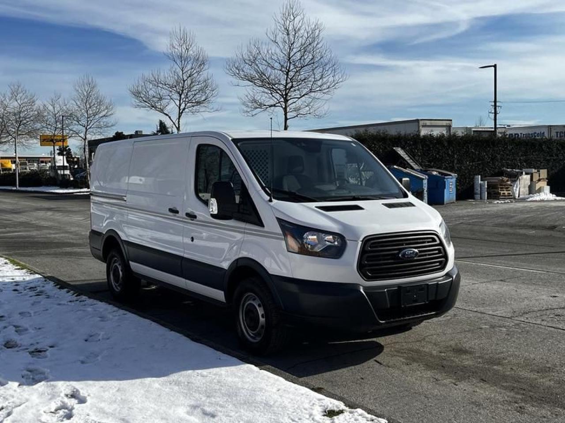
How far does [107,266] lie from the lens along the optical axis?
26.8 feet

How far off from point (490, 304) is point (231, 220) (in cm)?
357

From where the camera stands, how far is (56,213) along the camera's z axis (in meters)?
24.3

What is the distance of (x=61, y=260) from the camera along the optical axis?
37.4 feet

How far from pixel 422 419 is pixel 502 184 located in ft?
82.8

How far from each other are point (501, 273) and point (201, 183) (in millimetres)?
5561

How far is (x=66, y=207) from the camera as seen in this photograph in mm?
27531

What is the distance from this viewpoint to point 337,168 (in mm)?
6039

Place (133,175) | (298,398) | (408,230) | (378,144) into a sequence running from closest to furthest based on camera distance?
(298,398) < (408,230) < (133,175) < (378,144)

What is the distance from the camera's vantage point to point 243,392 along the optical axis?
4.22 metres

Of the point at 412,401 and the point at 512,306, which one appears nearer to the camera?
the point at 412,401

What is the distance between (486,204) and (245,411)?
895 inches

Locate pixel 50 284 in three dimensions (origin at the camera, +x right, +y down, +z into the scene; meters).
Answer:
(-3.24, 1.02, 8.31)

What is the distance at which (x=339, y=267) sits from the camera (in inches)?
188

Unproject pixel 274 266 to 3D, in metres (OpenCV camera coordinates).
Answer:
(-0.07, 0.47, 5.05)

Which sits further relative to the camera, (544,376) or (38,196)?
(38,196)

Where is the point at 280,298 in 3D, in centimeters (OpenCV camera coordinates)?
(-2, 73, 500)

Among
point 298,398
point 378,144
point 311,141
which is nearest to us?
point 298,398

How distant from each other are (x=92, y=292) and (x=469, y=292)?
5.21 metres

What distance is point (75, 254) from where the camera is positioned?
40.3 ft

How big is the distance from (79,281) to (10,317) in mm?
2669

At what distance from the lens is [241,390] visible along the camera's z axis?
14.0ft

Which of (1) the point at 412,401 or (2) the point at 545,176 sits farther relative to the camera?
(2) the point at 545,176
